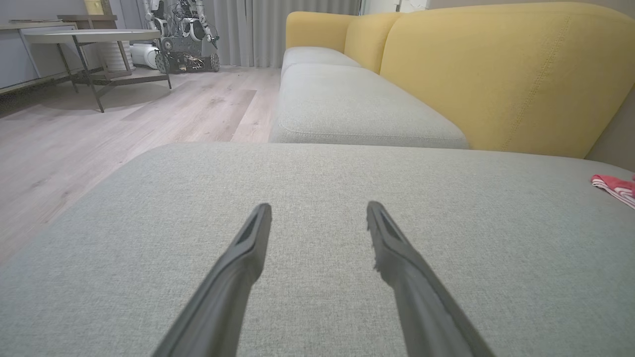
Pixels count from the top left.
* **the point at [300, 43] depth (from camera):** 2573 mm.
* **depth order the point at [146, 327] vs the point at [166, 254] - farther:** The point at [166, 254].
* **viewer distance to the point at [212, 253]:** 229 mm.
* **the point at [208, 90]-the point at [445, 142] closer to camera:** The point at [445, 142].
